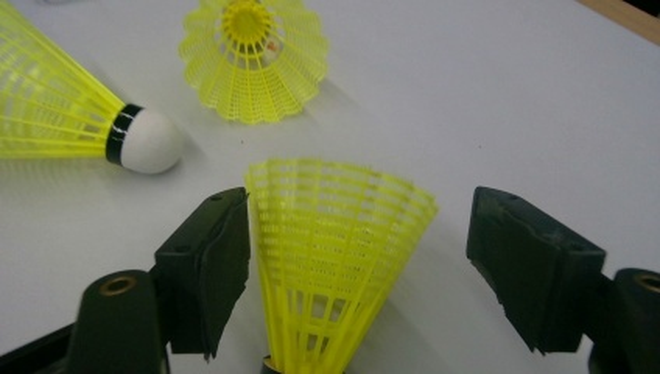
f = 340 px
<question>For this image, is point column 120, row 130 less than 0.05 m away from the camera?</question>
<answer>no</answer>
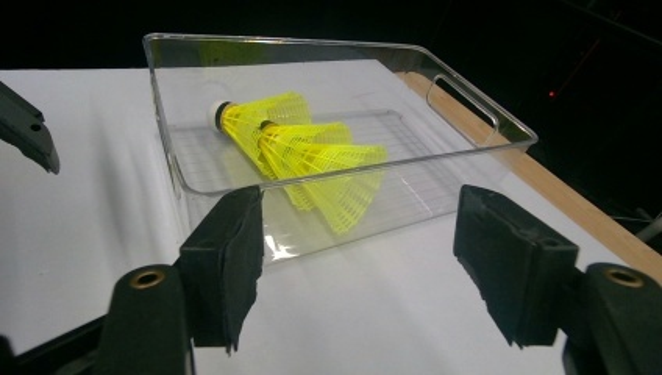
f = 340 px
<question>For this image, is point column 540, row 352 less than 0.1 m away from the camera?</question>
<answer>no</answer>
